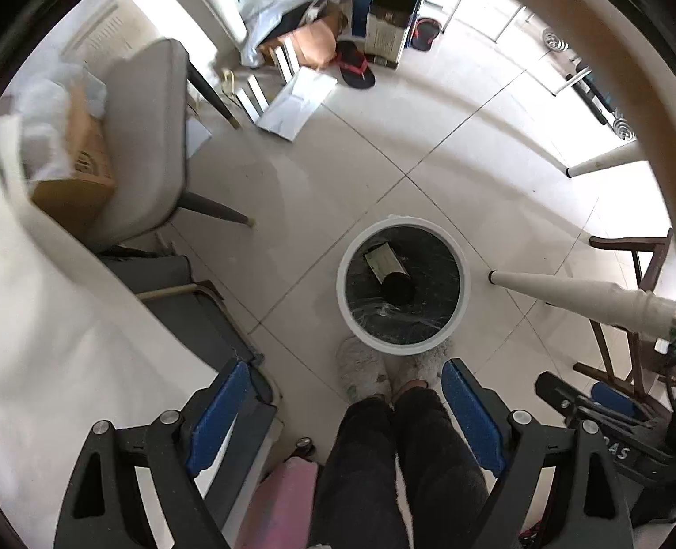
(1) Given 1 metre, is the tiled floor at pixel [297, 185] nearer the camera than that?
Solution: yep
(2) Distance from camera to the surface at [488, 79] minus distance to the surface at [433, 314]: what is it, in metres? Number only.
Solution: 0.158
(3) Estimate depth: the surface at [328, 60]. I need it in metres. Number only.
Solution: 0.619
(4) Does the surface at [389, 120] fall at a range of less than 0.31 metres from the camera?
Solution: nope
(5) How far away does the surface at [474, 350] sit from the point where this was shot, in metres? Number only.
Solution: 0.702
(6) Find the distance between the tiled floor at pixel [297, 185] and the surface at [332, 392]. I need it in metres. Number only.
Solution: 0.574
(7) Tell me if the surface at [418, 249] is nearer to the camera than 0.8 metres.
Solution: yep
(8) Taking depth into account, what's the distance between the surface at [328, 60] and the surface at [474, 350], in metres? Number only.
Solution: 0.956
